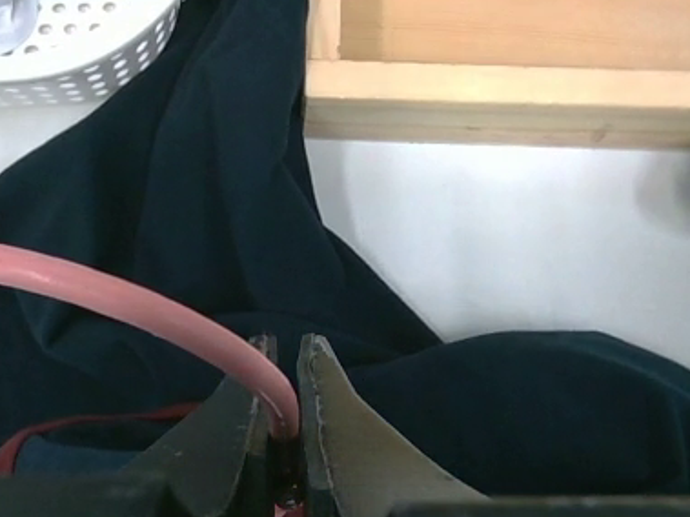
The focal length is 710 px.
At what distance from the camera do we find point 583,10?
345 mm

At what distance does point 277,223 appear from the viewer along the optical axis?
10.78 inches

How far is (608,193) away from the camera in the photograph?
0.335m

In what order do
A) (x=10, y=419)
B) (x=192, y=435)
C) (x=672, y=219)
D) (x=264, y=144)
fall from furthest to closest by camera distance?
(x=672, y=219), (x=10, y=419), (x=264, y=144), (x=192, y=435)

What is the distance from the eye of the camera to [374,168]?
328 mm

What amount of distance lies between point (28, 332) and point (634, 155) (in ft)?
0.931

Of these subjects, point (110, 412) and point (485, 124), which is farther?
point (485, 124)

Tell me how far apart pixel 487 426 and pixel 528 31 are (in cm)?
19.2

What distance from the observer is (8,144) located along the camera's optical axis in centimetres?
31.5

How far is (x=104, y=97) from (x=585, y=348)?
0.226 m

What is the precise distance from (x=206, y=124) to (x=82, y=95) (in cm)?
6.2

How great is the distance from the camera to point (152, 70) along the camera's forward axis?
1.003ft

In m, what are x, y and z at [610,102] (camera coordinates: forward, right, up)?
(0.288, 0.104, 0.061)

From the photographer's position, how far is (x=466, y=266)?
1.063 feet

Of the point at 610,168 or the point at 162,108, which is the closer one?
the point at 162,108

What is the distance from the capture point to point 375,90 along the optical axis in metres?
0.281

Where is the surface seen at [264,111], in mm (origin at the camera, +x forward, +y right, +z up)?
(270, -31, 56)
